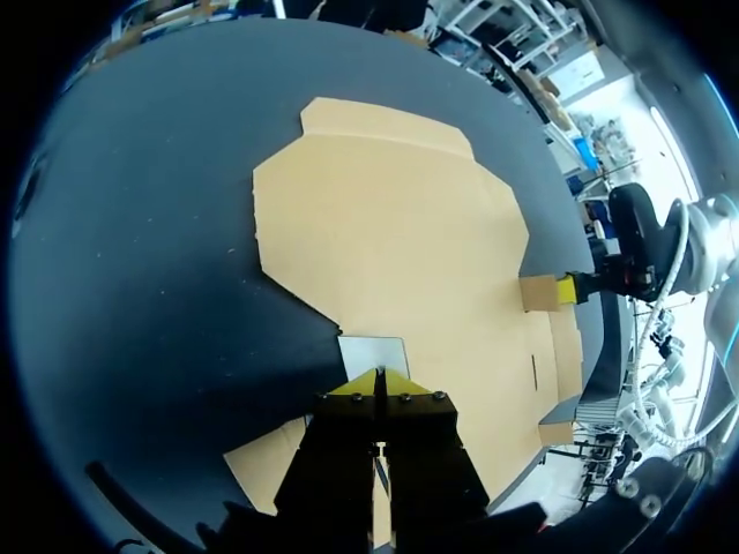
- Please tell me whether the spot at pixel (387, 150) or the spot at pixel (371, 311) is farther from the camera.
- the spot at pixel (387, 150)
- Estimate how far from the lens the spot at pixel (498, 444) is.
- approximately 178 mm
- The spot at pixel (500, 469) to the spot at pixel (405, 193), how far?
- approximately 281 mm
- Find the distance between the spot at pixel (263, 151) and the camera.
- approximately 133 mm
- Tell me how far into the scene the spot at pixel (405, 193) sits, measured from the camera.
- approximately 178 mm
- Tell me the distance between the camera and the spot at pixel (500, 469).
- approximately 173 mm
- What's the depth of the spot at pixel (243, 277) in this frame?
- approximately 116 mm
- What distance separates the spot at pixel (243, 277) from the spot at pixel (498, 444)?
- approximately 254 mm
